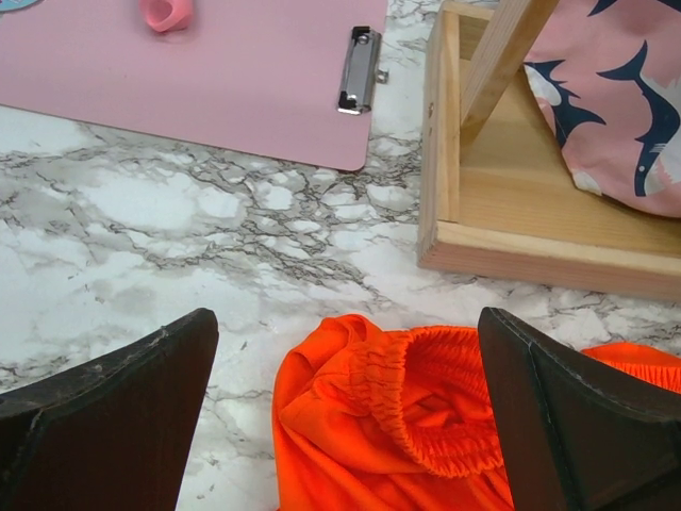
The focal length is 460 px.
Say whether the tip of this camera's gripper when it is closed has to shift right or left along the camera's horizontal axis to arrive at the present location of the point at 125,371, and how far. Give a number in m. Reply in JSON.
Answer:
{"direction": "left", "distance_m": 0.046}

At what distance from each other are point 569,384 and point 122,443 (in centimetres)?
8.7

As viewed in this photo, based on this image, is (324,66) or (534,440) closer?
(534,440)

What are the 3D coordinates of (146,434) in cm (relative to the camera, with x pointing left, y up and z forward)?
(4.2, -3.9, 10.3)

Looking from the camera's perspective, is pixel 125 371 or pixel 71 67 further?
pixel 71 67

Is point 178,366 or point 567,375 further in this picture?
point 178,366

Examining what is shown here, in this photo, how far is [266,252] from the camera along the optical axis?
0.346 meters

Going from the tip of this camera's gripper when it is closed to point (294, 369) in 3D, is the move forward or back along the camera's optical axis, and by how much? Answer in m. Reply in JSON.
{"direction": "forward", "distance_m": 0.131}

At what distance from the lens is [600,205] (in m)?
0.392

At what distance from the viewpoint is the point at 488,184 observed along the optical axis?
387 millimetres

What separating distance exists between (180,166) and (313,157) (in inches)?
4.06

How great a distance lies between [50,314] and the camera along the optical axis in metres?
0.313

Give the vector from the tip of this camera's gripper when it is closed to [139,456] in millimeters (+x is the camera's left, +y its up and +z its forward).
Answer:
(46, -22, -49)

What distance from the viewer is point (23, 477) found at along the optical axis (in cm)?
6.7

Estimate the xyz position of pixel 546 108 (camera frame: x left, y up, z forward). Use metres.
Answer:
(-0.186, 0.133, 0.404)

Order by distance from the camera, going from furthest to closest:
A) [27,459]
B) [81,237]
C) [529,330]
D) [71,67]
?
1. [71,67]
2. [81,237]
3. [529,330]
4. [27,459]

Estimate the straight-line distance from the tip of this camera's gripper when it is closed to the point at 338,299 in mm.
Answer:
190

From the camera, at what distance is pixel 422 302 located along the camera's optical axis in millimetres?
345

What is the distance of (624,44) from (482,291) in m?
0.256

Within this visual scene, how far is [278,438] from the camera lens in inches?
10.66

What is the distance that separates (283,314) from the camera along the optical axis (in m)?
0.330

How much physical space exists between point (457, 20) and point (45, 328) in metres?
0.393

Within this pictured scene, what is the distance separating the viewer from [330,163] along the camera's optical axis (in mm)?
379

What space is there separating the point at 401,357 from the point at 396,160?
21.1 centimetres

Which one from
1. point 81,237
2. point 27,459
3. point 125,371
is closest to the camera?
point 27,459

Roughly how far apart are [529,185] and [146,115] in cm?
32.3

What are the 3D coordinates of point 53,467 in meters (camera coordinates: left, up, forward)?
(0.044, -0.033, 0.073)
